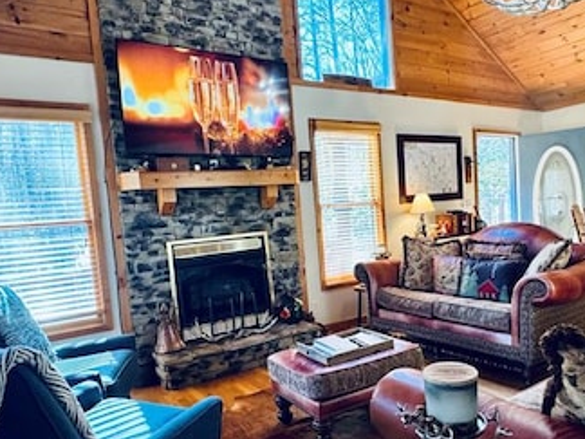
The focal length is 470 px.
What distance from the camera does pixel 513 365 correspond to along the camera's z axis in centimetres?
328

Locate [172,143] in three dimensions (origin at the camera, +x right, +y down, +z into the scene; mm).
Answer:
(-992, -614, 4055)

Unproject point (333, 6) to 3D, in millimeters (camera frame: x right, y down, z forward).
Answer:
(457, -2297, 5342)

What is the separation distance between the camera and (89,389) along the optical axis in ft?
7.53

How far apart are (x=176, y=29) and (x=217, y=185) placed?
1.38 metres

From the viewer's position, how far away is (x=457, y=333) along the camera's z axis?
3654mm

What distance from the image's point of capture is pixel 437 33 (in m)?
5.92

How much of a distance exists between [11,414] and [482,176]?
20.4 ft

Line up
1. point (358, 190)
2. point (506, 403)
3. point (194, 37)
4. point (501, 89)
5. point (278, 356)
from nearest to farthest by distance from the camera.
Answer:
point (506, 403) → point (278, 356) → point (194, 37) → point (358, 190) → point (501, 89)

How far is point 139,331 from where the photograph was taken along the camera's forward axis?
394 centimetres

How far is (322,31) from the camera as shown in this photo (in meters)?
5.24

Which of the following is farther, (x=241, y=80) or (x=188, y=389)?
(x=241, y=80)

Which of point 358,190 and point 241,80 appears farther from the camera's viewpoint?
point 358,190

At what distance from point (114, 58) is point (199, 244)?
5.40ft

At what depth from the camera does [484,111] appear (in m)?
6.38

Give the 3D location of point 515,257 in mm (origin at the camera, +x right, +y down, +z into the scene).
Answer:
(1895, 334, 3939)

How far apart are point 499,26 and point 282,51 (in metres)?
2.99

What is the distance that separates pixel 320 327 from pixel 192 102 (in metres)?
2.32

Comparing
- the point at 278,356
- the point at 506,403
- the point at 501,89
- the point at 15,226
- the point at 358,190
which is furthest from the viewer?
the point at 501,89

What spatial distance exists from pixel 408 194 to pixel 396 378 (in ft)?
13.9

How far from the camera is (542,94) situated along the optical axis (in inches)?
270

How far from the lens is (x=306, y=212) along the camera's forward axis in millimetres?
4877

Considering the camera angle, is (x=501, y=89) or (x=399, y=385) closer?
(x=399, y=385)
